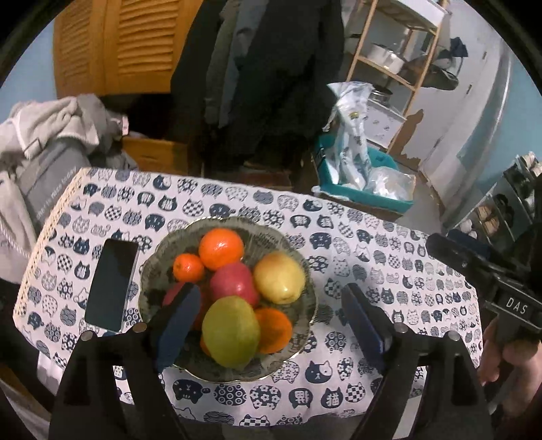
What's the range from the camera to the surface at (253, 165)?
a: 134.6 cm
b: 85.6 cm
b: 85.6 cm
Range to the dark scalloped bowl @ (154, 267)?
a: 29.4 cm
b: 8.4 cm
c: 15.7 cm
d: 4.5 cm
a: 29.4 cm
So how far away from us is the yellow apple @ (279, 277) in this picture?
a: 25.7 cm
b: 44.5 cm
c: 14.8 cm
a: 25.7 cm
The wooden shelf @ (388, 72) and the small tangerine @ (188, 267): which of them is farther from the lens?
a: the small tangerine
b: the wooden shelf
b: the wooden shelf
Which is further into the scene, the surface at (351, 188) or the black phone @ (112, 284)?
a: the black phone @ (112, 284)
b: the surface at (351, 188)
b: the surface at (351, 188)
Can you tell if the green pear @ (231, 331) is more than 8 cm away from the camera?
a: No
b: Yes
b: Yes
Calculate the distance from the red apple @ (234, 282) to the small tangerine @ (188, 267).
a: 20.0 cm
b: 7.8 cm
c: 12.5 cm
b: 7.8 cm
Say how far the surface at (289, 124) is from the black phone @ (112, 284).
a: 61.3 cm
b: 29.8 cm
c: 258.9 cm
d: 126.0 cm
a: 61.3 cm
